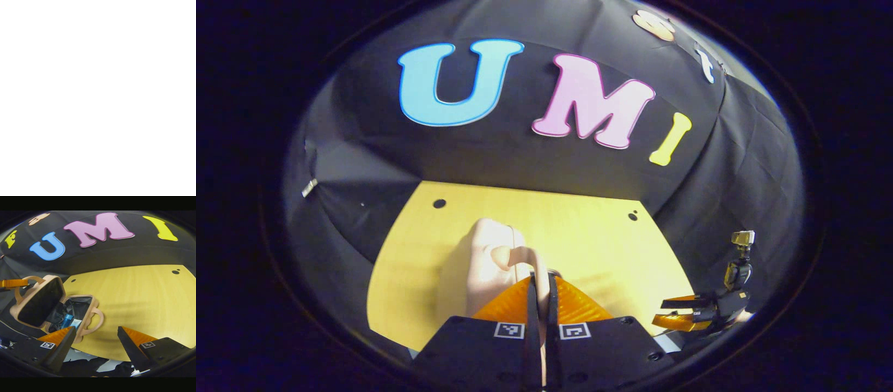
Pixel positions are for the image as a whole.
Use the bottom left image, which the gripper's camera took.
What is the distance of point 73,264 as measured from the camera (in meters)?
0.689

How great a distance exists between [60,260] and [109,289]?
0.556 meters

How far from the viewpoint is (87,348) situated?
0.266 metres

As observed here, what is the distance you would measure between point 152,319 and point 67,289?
0.700 metres

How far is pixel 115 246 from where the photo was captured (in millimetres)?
466

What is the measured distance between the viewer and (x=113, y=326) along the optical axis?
305 mm

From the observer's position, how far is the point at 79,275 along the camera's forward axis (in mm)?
802

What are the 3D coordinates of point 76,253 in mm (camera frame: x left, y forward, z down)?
(165, 575, -379)

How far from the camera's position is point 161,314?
0.811ft

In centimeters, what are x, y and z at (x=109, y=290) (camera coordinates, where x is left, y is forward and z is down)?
(-6.9, 47.7, -2.1)

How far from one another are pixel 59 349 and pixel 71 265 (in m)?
0.770

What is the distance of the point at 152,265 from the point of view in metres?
0.500

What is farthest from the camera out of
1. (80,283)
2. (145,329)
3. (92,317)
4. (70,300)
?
(80,283)

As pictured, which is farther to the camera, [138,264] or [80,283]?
[80,283]

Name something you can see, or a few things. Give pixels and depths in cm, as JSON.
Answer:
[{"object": "pale yellow wooden table", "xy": [143, 305], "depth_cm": 32.2}, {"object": "pale blue tube", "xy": [76, 322], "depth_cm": 38.1}]

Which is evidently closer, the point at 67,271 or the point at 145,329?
the point at 145,329

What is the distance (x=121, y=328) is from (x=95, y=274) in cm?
60.6

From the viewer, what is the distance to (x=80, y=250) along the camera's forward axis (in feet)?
1.787
